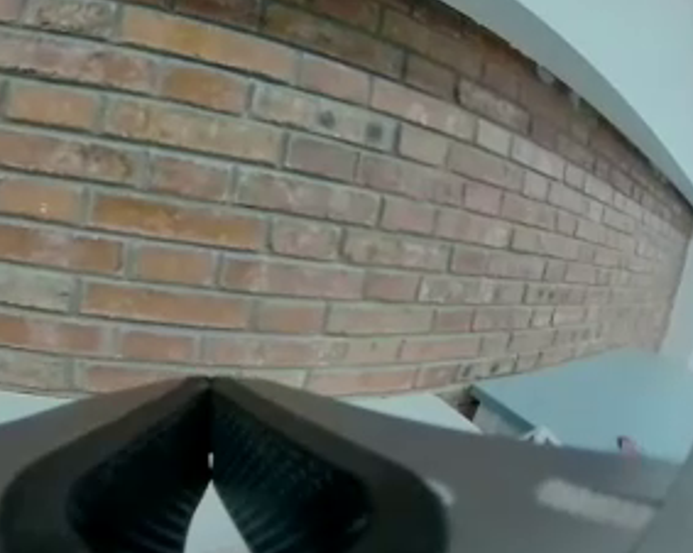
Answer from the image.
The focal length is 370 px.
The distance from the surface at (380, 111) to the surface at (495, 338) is 0.577 m.
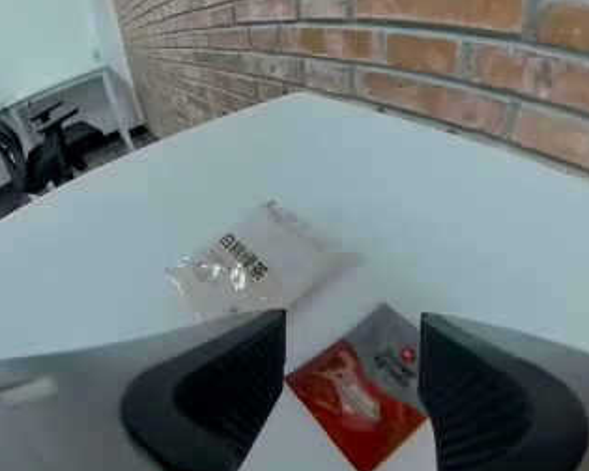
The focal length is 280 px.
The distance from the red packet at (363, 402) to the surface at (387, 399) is 0.012 m.
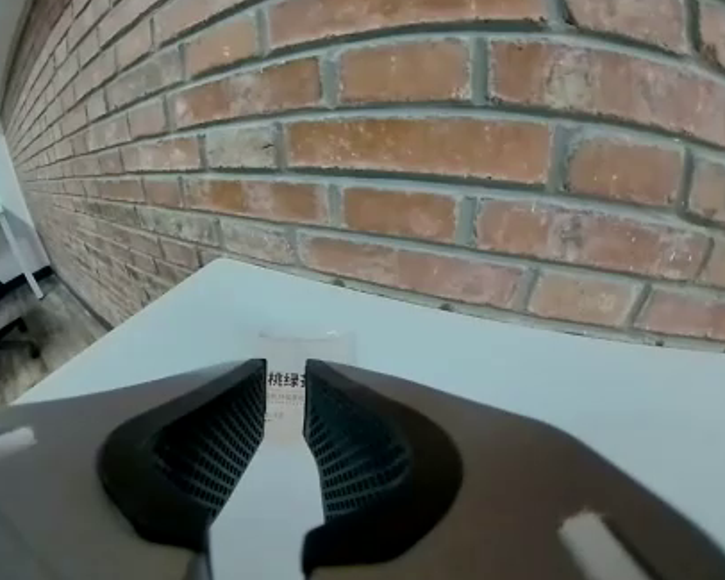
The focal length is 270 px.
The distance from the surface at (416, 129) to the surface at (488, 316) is 0.185 m.
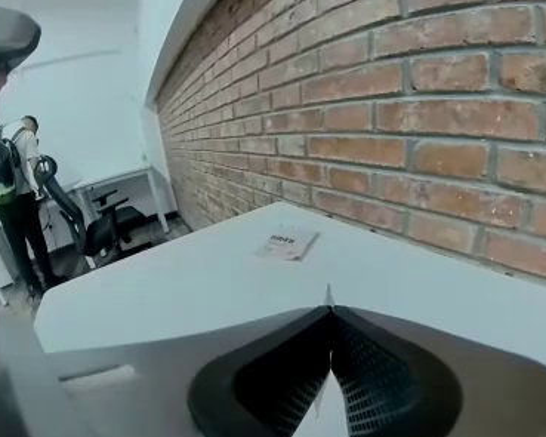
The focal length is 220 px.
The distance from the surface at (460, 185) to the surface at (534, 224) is 0.112 m.
